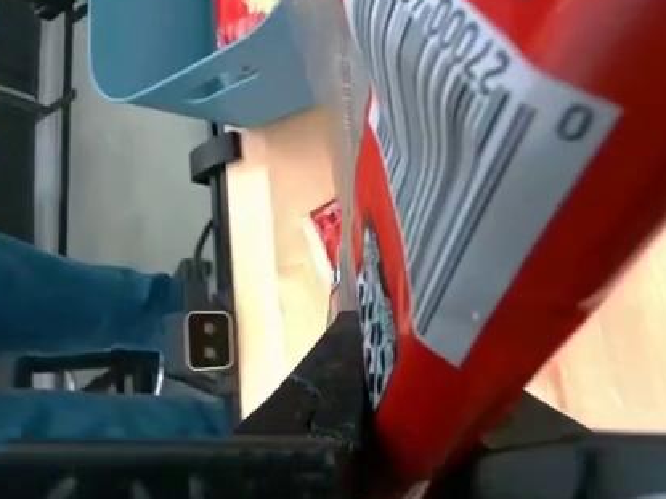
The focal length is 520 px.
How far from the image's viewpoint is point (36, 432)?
906 mm

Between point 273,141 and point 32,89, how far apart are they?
7.475 feet

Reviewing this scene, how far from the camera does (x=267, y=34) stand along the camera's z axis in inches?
11.23

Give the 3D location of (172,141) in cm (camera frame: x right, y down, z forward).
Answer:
(-55.6, -37.2, 177.4)

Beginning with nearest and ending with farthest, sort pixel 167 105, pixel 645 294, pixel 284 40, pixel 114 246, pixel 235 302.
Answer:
1. pixel 645 294
2. pixel 284 40
3. pixel 167 105
4. pixel 235 302
5. pixel 114 246

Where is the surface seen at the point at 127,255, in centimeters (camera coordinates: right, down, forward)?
(-73.6, 2.3, 183.5)

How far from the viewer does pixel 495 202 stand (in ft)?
0.161

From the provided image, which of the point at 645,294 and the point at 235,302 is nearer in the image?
the point at 645,294

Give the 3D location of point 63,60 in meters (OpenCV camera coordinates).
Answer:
(-1.218, -0.855, 2.285)

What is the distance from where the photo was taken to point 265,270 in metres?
0.401

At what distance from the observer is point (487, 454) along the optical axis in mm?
55

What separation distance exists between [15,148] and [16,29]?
0.558 meters

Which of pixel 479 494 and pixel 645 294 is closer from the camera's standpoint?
pixel 479 494

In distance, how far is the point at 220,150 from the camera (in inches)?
17.02

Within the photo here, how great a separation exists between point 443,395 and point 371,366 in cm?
1.8

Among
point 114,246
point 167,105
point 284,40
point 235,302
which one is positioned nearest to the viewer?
point 284,40

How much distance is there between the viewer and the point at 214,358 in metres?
0.384

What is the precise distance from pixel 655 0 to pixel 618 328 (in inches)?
10.62

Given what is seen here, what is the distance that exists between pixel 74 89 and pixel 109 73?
2.140 meters

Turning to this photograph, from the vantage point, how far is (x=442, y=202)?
5.6cm

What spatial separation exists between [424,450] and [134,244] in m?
1.901

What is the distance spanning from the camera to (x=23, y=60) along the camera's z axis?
2.184 metres

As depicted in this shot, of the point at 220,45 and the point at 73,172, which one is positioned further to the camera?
the point at 73,172
